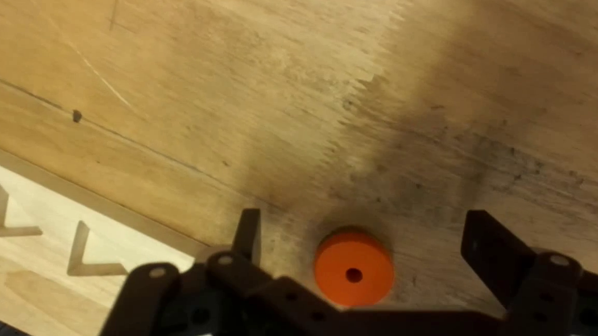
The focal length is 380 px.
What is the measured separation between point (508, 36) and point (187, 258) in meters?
0.168

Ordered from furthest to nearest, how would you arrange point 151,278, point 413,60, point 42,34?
point 42,34
point 413,60
point 151,278

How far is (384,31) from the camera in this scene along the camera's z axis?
0.153 meters

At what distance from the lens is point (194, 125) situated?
0.177 meters

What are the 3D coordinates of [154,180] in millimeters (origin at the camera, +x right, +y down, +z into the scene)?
(-72, 6, 188)

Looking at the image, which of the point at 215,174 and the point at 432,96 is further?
the point at 215,174

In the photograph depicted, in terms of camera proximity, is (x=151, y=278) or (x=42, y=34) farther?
(x=42, y=34)

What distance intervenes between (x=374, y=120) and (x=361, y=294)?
81 mm

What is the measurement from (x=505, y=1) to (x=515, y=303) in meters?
0.111

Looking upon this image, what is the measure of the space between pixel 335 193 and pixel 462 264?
67 mm

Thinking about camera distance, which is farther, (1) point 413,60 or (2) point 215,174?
(2) point 215,174

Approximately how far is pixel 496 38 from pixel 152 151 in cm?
15.7

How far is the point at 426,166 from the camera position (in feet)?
0.543

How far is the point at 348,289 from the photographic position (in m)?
0.177

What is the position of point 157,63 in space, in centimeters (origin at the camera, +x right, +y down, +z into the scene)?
(-6.4, -4.7, 17.1)

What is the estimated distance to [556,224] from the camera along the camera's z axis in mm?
164

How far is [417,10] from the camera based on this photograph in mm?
149

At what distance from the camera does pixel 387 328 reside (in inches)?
3.51

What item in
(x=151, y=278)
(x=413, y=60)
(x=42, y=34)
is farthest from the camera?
(x=42, y=34)

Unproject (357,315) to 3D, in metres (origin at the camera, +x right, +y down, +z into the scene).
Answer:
(0.013, 0.034, 0.088)

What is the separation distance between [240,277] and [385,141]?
90mm

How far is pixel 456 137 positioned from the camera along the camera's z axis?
160mm

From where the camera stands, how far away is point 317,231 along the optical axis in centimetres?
18.2
